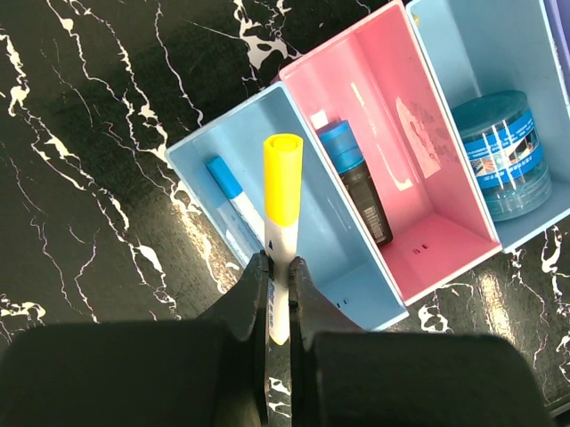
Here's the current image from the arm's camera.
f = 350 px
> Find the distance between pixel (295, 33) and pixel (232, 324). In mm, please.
The distance from pixel (295, 33) to pixel (232, 324) is 227 mm.
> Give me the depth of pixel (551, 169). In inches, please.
Pixel (551, 169) lies at roughly 9.5 in from the camera.
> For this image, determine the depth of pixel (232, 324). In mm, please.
Pixel (232, 324) sits 75 mm from the camera.
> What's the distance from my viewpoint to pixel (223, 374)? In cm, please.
Pixel (223, 374) is at a depth of 4.8 cm.
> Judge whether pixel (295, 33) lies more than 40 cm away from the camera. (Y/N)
N.
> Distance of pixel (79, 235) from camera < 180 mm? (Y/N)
N.
